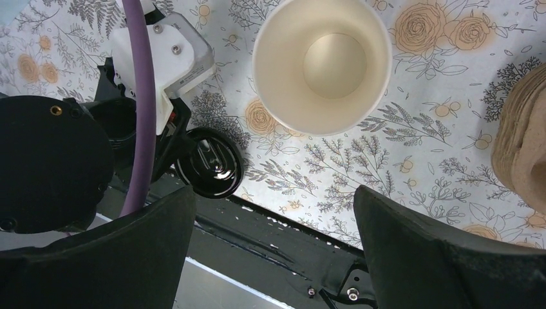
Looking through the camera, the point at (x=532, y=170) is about 0.186m away.
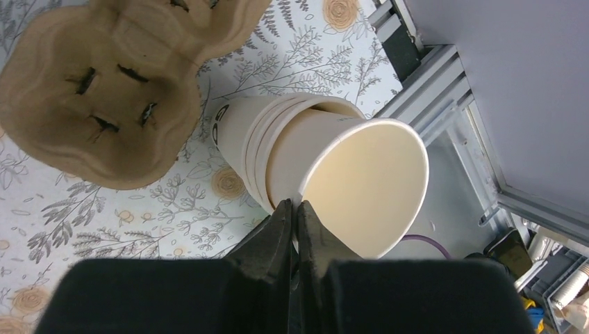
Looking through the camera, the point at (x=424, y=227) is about 0.470m away.
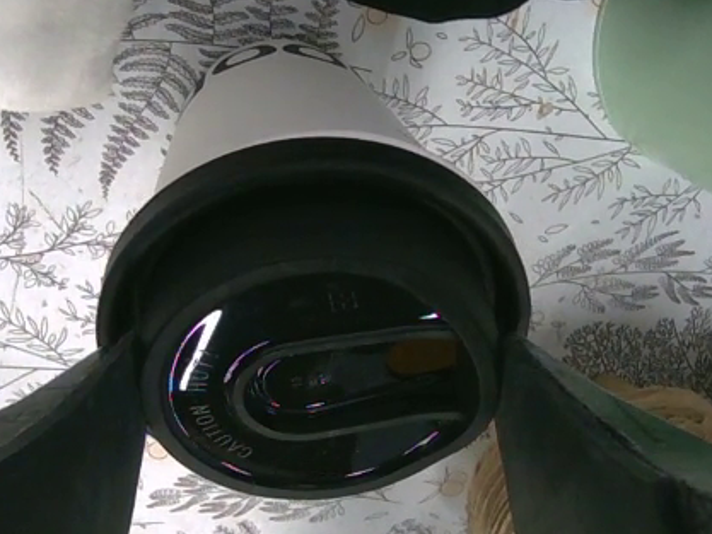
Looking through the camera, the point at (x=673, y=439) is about 0.094m away.
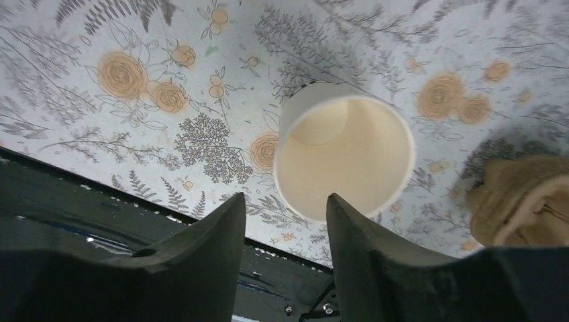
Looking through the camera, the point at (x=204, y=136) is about 0.278m away.
